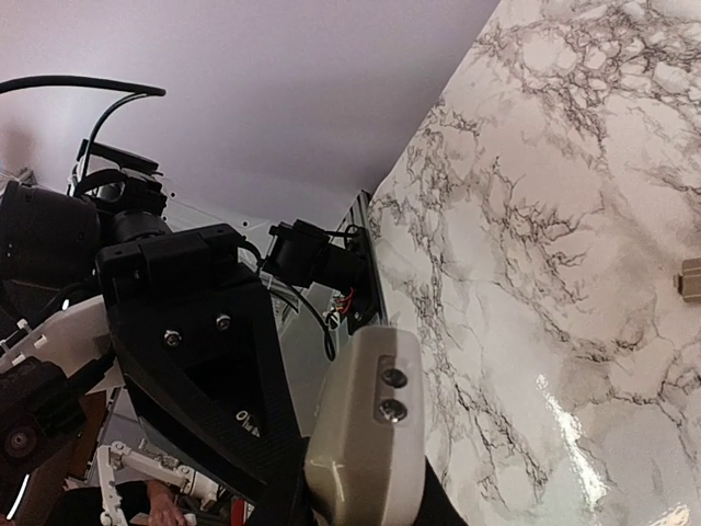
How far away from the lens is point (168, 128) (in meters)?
0.625

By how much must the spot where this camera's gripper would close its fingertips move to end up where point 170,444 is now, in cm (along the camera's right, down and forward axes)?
(-7.0, 2.1, 3.2)

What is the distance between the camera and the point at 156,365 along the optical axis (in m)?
0.114

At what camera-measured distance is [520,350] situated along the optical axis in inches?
9.89

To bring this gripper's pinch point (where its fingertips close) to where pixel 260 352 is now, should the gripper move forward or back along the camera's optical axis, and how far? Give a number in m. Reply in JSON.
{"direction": "forward", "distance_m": 0.039}

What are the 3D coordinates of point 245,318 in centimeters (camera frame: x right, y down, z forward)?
(-3.7, 2.3, 14.3)

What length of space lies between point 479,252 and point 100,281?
0.308 metres

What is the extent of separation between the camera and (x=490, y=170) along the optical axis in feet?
1.197

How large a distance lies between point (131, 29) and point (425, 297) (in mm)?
642

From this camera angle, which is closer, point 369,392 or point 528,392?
point 369,392

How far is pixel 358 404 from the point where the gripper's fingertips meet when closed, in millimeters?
40

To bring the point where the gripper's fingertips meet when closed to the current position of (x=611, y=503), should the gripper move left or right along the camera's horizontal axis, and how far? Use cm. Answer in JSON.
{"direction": "right", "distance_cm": 14.3}

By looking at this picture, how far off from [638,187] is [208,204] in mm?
715

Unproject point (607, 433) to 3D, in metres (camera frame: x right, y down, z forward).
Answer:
(0.150, 0.098, 0.161)

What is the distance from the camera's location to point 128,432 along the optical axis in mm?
2852

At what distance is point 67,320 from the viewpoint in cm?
12.8

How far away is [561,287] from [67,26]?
0.834 m

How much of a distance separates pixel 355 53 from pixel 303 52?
0.281ft

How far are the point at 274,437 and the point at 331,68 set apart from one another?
0.603 metres

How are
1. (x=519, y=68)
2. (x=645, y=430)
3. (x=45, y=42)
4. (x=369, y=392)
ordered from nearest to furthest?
(x=369, y=392), (x=645, y=430), (x=519, y=68), (x=45, y=42)

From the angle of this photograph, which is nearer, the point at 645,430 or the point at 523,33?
the point at 645,430

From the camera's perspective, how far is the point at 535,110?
32.1cm

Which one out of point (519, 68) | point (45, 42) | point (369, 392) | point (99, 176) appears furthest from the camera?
point (45, 42)

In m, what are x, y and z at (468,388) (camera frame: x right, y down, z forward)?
(0.103, 0.104, 0.284)

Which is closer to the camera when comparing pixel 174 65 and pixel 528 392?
pixel 528 392

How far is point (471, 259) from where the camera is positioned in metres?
0.347

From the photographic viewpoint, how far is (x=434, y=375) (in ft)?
1.089
